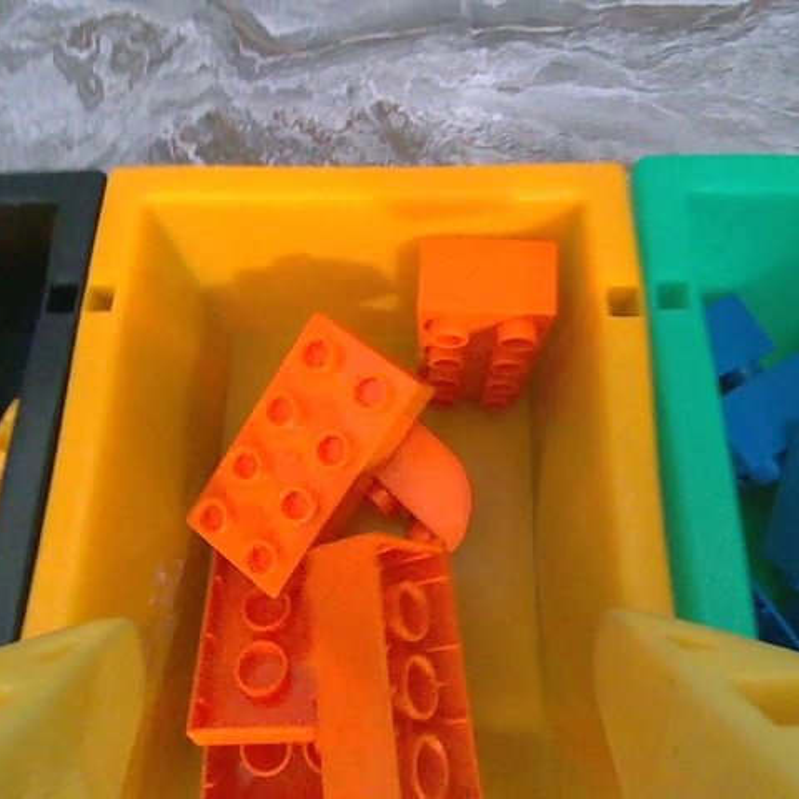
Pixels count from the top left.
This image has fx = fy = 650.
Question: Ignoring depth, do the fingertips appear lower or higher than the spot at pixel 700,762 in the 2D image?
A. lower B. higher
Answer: B. higher

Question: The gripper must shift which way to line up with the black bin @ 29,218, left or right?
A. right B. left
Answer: B. left

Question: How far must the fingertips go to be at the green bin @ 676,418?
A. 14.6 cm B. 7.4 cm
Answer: B. 7.4 cm

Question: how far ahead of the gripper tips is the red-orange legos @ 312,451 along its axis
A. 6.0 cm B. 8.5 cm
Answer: A. 6.0 cm

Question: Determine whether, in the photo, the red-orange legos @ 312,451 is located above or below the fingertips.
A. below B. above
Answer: B. above

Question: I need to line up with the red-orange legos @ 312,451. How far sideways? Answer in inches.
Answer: Left 0.5 in

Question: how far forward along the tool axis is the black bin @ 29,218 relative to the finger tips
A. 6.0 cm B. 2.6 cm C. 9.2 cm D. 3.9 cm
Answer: C. 9.2 cm

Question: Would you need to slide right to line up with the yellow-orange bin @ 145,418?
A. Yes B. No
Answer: B. No

